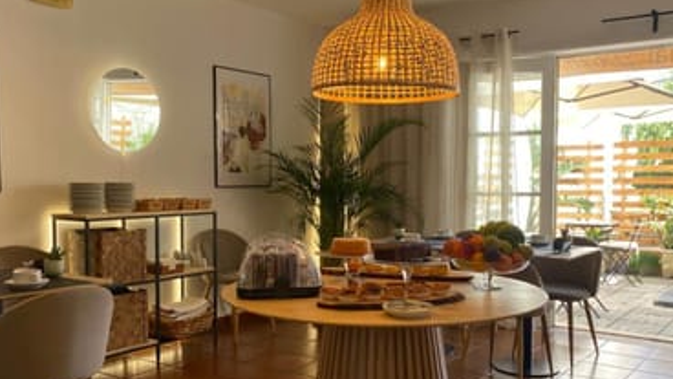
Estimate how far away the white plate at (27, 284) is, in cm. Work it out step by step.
Opposite edges: (5, 282), (50, 281)
True size: about 18.5 cm
Apparent size = sqrt((50 - 5)^2 + (282 - 281)^2) = 45 px
Focal length: about 660 px
Depth = focal length * true size / apparent size = 660 * 18.5 / 45 = 271.3 cm
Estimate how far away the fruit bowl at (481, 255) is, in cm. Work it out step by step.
Opposite edges: (464, 268), (518, 227)
True size: about 24.5 cm
Apparent size = sqrt((518 - 464)^2 + (268 - 227)^2) = 68 px
Depth = focal length * true size / apparent size = 660 * 24.5 / 68 = 237.8 cm
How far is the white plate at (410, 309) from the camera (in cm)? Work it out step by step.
Opposite edges: (382, 309), (431, 309)
True size: about 15.0 cm
Apparent size = 431 - 382 = 49 px
Depth = focal length * true size / apparent size = 660 * 15.0 / 49 = 202.0 cm
